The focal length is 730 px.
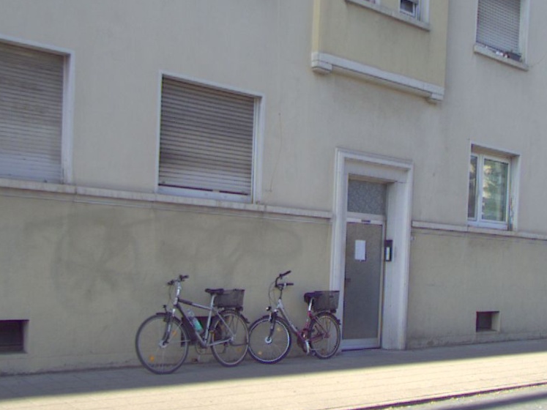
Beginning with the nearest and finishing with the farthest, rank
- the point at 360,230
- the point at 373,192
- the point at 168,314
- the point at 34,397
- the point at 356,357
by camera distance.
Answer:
the point at 34,397, the point at 168,314, the point at 356,357, the point at 373,192, the point at 360,230

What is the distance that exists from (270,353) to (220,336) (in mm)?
1030

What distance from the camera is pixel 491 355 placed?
37.0 ft

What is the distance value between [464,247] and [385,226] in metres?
1.94

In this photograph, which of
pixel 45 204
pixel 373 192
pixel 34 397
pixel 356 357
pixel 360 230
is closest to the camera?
pixel 34 397

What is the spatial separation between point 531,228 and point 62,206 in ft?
31.7

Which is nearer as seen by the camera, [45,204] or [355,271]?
[45,204]

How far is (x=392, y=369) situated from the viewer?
9.43 metres

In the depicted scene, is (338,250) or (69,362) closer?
(69,362)

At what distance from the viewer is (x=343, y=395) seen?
25.1 feet

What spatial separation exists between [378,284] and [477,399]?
13.5ft

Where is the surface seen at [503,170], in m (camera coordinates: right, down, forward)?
(4.44, -0.61, 14.41)

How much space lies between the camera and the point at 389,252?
11973 mm

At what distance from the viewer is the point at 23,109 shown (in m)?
8.10

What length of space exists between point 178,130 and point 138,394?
3.61m

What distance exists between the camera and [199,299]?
29.3ft

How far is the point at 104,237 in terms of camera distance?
28.0ft

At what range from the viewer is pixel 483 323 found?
13761 millimetres

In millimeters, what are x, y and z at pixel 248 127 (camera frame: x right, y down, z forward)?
(-349, -1006, 10146)

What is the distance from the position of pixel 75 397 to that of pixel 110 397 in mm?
333

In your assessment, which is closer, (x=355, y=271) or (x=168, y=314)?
(x=168, y=314)

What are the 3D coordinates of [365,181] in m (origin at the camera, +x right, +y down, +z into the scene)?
(1.46, -0.34, 11.75)

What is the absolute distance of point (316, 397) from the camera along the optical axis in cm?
751
